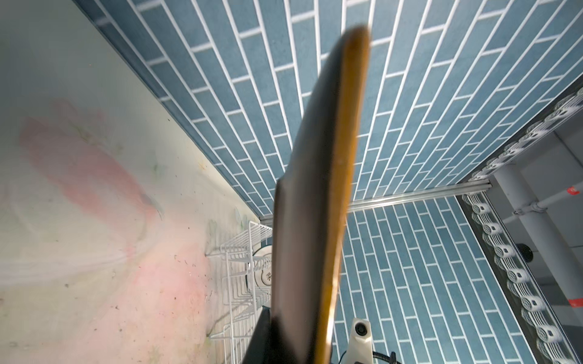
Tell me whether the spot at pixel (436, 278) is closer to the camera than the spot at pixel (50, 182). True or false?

False.

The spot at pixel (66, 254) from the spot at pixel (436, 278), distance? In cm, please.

About 96.8 centimetres.

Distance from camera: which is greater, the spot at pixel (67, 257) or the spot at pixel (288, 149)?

The spot at pixel (288, 149).

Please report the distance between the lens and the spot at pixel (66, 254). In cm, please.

About 20.3 centimetres.

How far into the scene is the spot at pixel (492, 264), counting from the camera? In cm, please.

About 72.4 centimetres.

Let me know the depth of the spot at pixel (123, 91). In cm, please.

About 29.9 centimetres.

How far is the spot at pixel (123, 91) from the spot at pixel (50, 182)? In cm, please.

About 16.4 centimetres.

